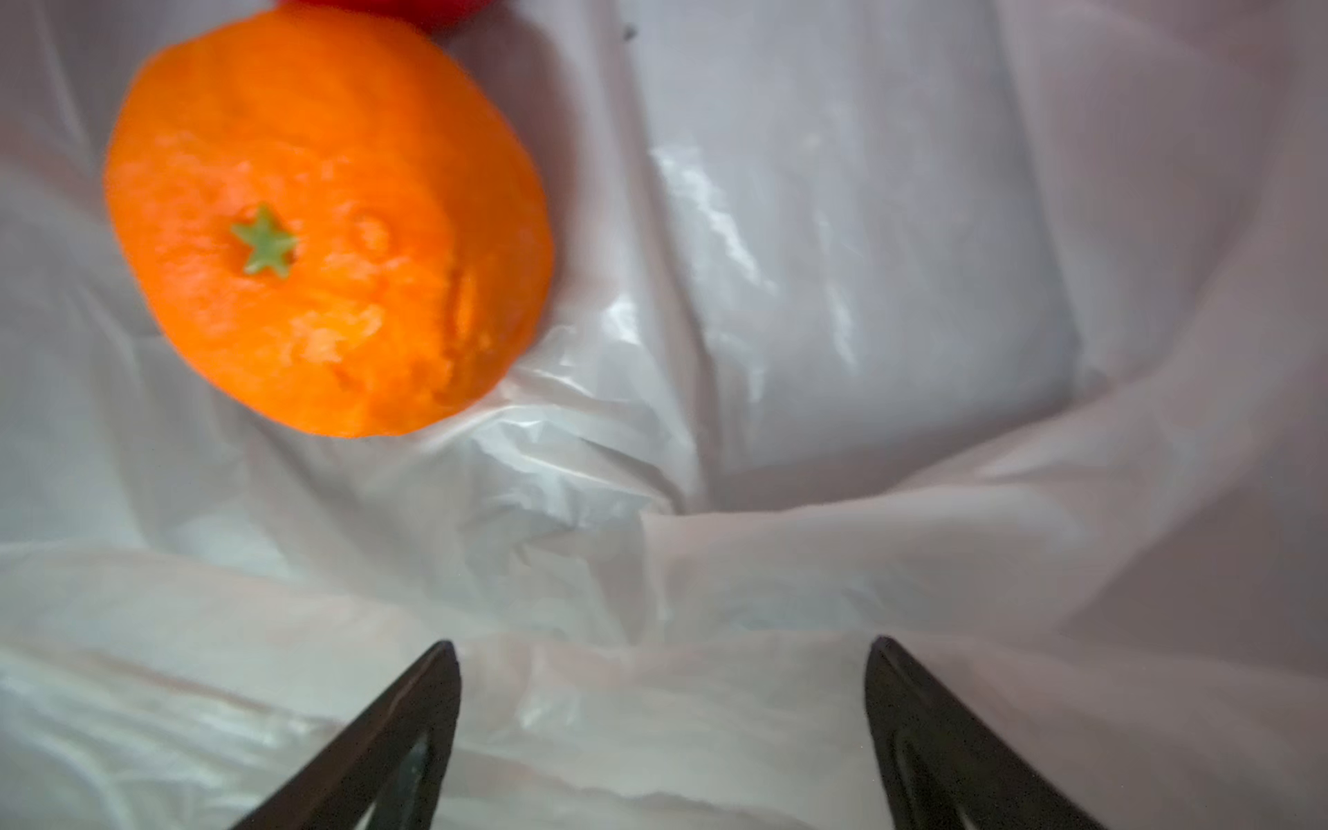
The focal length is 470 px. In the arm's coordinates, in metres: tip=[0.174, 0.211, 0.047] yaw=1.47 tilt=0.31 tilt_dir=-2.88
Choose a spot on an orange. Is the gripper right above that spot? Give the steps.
Orange: at (325, 197)
Where the gripper would land: (675, 570)
Gap right in the picture ~ -0.054 m
Gap up in the picture ~ 0.085 m
Picture right, in the arm's axes = (cos(yaw), sin(yaw)) = (cos(1.47), sin(1.47)) = (0.101, 0.995)
Picture up, in the arm's axes = (-sin(yaw), cos(yaw)) = (-0.995, 0.101)
Move = gap right * picture right + gap up * picture up = -0.054 * (0.101, 0.995) + 0.085 * (-0.995, 0.101) = (-0.090, -0.045) m
Target = tip + move = (0.174, 0.211) + (-0.090, -0.045) = (0.084, 0.166) m
Length of the move = sqrt((-0.090)**2 + (-0.045)**2) = 0.101 m
Lined up (within 0.02 m)? 0.101 >= 0.02, so no
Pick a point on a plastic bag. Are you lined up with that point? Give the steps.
Plastic bag: at (910, 220)
Where the gripper would land: (675, 570)
Gap right in the picture ~ 0.055 m
Gap up in the picture ~ 0.089 m
Picture right, in the arm's axes = (cos(yaw), sin(yaw)) = (cos(1.47), sin(1.47)) = (0.101, 0.995)
Picture up, in the arm's axes = (-sin(yaw), cos(yaw)) = (-0.995, 0.101)
Move = gap right * picture right + gap up * picture up = 0.055 * (0.101, 0.995) + 0.089 * (-0.995, 0.101) = (-0.083, 0.064) m
Target = tip + move = (0.174, 0.211) + (-0.083, 0.064) = (0.091, 0.275) m
Length of the move = sqrt((-0.083)**2 + 0.064**2) = 0.105 m
Lined up (within 0.02 m)? 0.105 >= 0.02, so no
